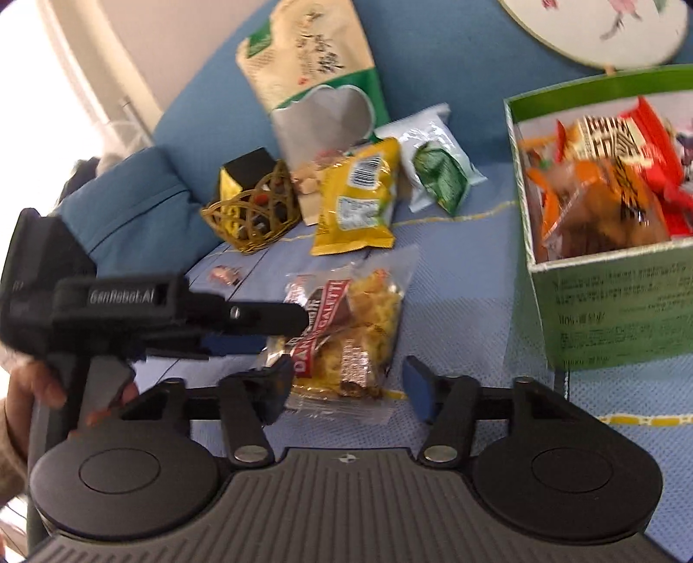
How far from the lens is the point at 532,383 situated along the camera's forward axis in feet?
0.264

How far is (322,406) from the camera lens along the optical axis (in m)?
0.170

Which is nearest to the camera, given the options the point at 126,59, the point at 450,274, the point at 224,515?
the point at 224,515

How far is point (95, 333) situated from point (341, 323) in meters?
0.138

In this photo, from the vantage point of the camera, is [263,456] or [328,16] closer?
[263,456]

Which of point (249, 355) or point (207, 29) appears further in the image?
point (207, 29)

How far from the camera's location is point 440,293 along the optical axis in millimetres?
196

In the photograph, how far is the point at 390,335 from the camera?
175 millimetres

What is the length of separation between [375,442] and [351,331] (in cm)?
5.9

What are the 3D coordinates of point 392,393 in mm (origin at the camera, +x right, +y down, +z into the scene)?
(21, 56, 156)

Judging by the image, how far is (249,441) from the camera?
61mm

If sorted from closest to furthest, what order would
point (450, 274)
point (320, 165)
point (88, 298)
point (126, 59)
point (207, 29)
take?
point (88, 298) → point (450, 274) → point (320, 165) → point (207, 29) → point (126, 59)

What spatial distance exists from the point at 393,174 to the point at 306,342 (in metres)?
0.178

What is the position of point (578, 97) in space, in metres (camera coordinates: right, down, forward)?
(0.187, -0.151, 0.182)

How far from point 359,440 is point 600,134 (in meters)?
0.221

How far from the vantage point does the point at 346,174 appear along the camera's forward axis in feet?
0.908

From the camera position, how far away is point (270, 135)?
431mm

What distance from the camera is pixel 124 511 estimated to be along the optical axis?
32 millimetres

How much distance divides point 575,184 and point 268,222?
0.355m

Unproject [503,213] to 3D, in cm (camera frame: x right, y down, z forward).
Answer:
(11.4, -5.1, 21.8)

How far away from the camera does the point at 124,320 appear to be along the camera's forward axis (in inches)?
4.50

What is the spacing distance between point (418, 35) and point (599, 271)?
310 mm
